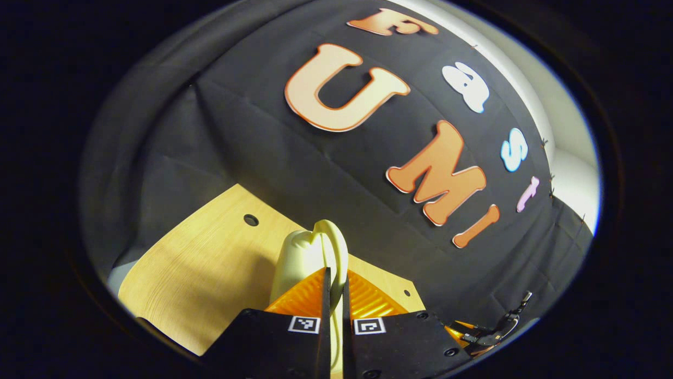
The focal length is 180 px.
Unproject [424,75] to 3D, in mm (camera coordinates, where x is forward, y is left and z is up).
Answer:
(376, -276, 410)

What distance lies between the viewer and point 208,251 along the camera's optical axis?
303mm

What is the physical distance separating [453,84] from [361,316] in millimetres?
670

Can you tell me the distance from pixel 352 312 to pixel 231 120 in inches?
26.99

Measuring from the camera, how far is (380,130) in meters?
0.49

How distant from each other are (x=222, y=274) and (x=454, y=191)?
800mm

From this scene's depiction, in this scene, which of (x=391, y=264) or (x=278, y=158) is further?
(x=391, y=264)

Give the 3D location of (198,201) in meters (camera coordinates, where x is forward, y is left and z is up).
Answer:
(0.598, 0.625, -0.057)

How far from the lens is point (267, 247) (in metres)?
0.47

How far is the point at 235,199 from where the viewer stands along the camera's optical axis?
21.49 inches

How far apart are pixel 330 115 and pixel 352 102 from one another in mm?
80

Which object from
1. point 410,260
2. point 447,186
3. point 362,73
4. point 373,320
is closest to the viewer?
point 373,320

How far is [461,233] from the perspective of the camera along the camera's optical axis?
2.137 ft

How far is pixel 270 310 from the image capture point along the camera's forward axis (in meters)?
0.07

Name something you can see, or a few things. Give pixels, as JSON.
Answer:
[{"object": "lid handle", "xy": [335, 242]}]

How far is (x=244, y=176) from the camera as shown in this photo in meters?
0.60

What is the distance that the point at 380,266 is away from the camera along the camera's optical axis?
0.79 metres

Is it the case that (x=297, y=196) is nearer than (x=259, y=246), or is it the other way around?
(x=259, y=246)
